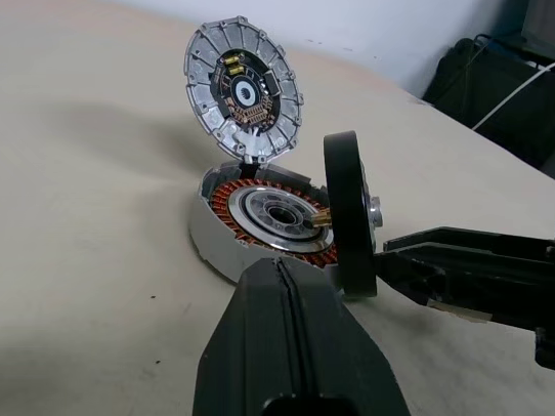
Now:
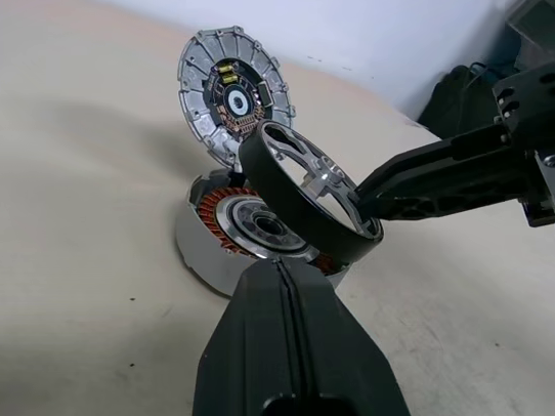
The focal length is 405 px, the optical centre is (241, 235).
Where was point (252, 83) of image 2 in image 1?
[258, 73]
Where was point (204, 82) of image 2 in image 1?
[210, 75]
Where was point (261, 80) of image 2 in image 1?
[267, 69]
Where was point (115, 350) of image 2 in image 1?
[139, 347]
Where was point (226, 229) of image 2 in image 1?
[240, 220]
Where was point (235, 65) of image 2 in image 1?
[240, 55]
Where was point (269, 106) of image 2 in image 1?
[277, 95]
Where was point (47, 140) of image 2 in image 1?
[57, 141]
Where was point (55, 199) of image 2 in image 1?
[70, 199]
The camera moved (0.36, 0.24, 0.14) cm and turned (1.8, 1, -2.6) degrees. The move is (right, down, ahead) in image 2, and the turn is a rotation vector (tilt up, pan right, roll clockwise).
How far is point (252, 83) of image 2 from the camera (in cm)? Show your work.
Same point in image 1: (258, 73)
Lens distortion: small
Without the rotation = (258, 73) rotated by (-1.8, -1, 2.6) degrees = (258, 88)
Parallax in x = 258 − 252 = 6 px, too small to triangulate
Depth ≈ 26.4 cm
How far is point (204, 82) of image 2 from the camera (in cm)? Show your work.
Same point in image 1: (210, 75)
Lens distortion: small
Without the rotation = (210, 75) rotated by (-1.8, -1, 2.6) degrees = (210, 88)
Parallax in x = 210 − 204 = 6 px, too small to triangulate
Depth ≈ 23.4 cm
